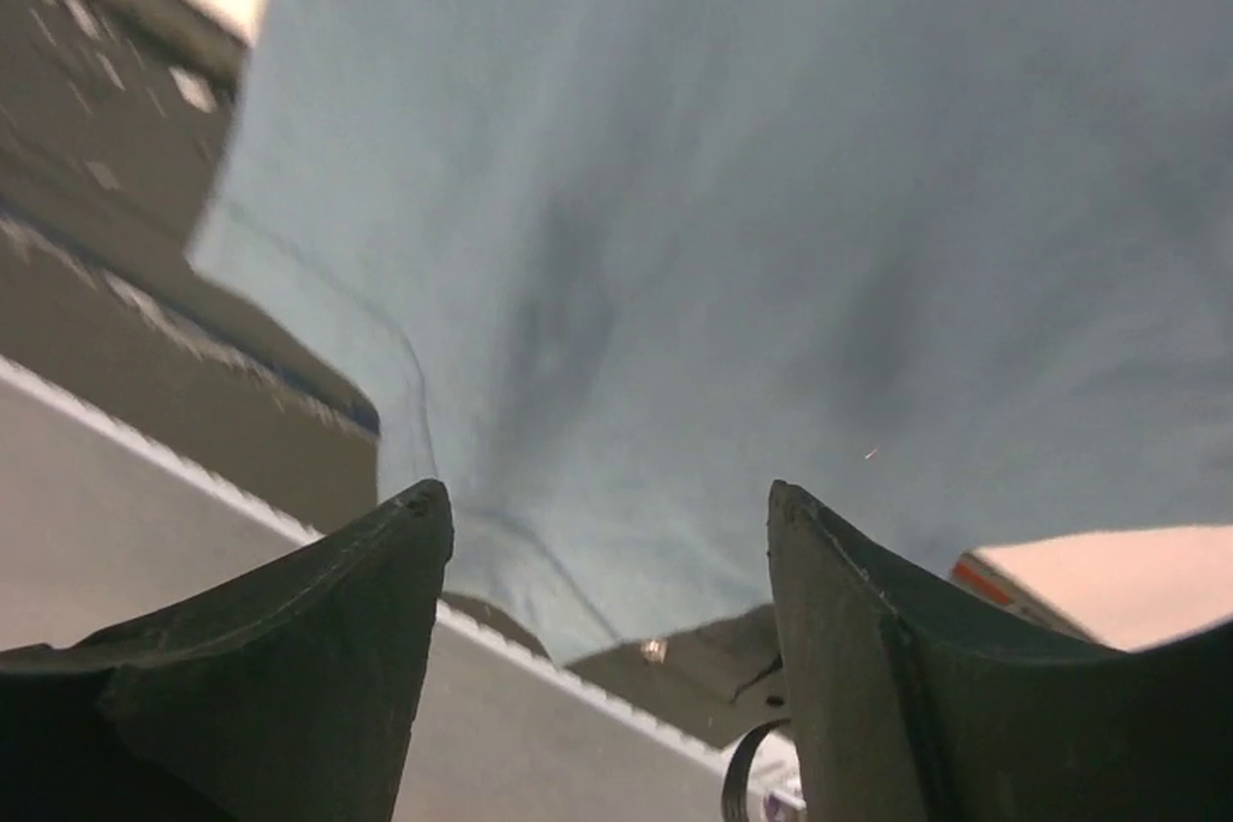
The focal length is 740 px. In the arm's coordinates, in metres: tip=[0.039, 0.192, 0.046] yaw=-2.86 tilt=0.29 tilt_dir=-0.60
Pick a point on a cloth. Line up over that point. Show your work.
Cloth: at (911, 256)
Where the gripper would land: (635, 388)
Gap right in the image: about 0.056 m
Gap up in the image: about 0.039 m
Image right, in the arm's axes = (cos(yaw), sin(yaw)) = (cos(-2.86), sin(-2.86)) = (-0.961, -0.278)
Image up, in the arm's axes = (-sin(yaw), cos(yaw)) = (0.278, -0.961)
Move = gap right * image right + gap up * image up = 0.056 * (-0.961, -0.278) + 0.039 * (0.278, -0.961) = (-0.043, -0.053) m
New position = tip + move = (0.039, 0.192) + (-0.043, -0.053) = (-0.004, 0.139) m
Length of the move = sqrt((-0.043)^2 + (-0.053)^2) = 0.068 m
Lined up to begin with (within 0.02 m)? 0.068 >= 0.02, so no
